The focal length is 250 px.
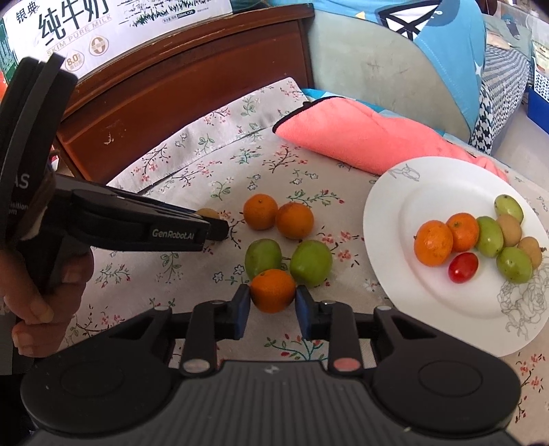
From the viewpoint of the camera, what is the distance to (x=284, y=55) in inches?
14.84

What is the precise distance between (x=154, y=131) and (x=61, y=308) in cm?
29.2

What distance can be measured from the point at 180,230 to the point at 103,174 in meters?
0.28

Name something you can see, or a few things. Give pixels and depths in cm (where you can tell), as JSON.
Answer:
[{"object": "plate", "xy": [384, 220], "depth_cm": 19.4}, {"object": "dimpled orange", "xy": [272, 289], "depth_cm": 13.2}, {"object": "yellow fruit", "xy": [208, 212]}]

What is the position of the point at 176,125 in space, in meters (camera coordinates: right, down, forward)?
(-0.139, -0.158, 0.340)

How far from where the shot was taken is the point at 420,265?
169 millimetres

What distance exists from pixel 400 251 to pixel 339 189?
0.311 feet

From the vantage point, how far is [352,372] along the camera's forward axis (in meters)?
0.05

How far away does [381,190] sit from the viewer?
0.21 meters

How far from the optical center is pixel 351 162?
0.850ft

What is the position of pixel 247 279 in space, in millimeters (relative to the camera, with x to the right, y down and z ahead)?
(-18, 38, 201)

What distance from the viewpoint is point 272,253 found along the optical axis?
0.18 m

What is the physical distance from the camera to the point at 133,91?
0.27 meters

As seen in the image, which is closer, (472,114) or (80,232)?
(80,232)

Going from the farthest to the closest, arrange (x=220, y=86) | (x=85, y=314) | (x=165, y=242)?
(x=220, y=86)
(x=85, y=314)
(x=165, y=242)

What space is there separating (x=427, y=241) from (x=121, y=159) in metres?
0.38

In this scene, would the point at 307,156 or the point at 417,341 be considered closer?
the point at 417,341

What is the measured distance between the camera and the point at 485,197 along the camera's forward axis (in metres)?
0.19
